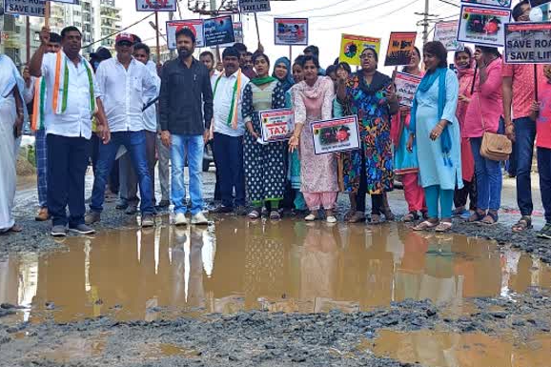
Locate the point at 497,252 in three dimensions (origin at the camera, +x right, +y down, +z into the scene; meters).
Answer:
(1.77, 0.55, 5.66)

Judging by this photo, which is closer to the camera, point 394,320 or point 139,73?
point 394,320

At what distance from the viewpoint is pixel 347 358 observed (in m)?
3.04

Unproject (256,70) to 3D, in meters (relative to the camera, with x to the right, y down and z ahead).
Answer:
(-0.20, -1.22, 7.63)

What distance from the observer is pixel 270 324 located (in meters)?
3.59

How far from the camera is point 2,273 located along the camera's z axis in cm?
492

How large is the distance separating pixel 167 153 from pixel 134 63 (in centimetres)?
154

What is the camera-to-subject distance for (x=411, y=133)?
22.6 ft

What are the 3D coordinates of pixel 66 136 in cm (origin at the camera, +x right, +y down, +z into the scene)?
(-190, -42, 645)

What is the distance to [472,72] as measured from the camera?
772cm

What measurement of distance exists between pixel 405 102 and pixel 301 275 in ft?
10.5

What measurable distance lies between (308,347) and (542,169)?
158 inches

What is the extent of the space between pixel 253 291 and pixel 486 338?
5.01 ft

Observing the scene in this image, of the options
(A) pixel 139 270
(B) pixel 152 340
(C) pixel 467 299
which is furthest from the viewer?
(A) pixel 139 270

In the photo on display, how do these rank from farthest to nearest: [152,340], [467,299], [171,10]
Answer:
[171,10], [467,299], [152,340]

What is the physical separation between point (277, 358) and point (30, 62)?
14.1 feet

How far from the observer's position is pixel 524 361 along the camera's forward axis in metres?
3.04

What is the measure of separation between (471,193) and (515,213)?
2.53ft

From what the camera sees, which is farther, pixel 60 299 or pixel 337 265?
pixel 337 265

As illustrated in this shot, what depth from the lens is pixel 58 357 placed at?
3117 mm

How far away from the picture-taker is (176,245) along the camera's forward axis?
6055mm

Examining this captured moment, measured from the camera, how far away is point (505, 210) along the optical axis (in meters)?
8.63

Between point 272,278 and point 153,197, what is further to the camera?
point 153,197
